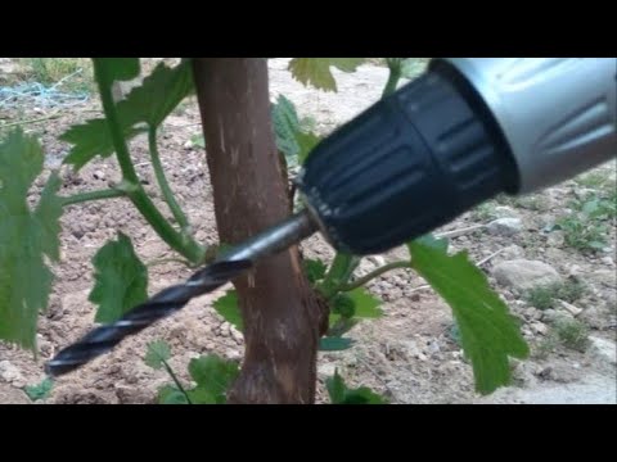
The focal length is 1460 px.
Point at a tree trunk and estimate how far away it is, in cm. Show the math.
Position in the image: (251, 214)
Edge pixels: (225, 58), (289, 402)
Size in the image = √((289 - 225)² + (402 - 58)²) = 350 px
Real size ≈ 13.8 cm
Depth = focal length · real size / size in the image = 1460 · 13.8 / 350 = 57.6 cm
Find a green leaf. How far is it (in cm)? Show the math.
Position in the image: (473, 313)
Edge pixels: (415, 241), (509, 380)
Size in the image = √((509 - 415)² + (380 - 241)²) = 168 px
Real size ≈ 6.9 cm
Depth = focal length · real size / size in the image = 1460 · 6.9 / 168 = 60.0 cm
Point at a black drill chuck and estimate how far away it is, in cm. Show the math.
Position in the image: (408, 166)
Edge pixels: (315, 217), (490, 119)
Size in the image = √((490 - 315)² + (217 - 119)²) = 201 px
Real size ≈ 6.3 cm
Depth = focal length · real size / size in the image = 1460 · 6.3 / 201 = 45.8 cm
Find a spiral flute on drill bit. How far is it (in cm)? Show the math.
Position in the image: (184, 291)
Edge pixels: (48, 371), (310, 217)
Size in the image = √((310 - 48)² + (371 - 217)²) = 304 px
Real size ≈ 9.9 cm
Depth = focal length · real size / size in the image = 1460 · 9.9 / 304 = 47.5 cm
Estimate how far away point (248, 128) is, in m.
0.556
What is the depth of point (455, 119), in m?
0.454
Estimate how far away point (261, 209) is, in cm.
57.2
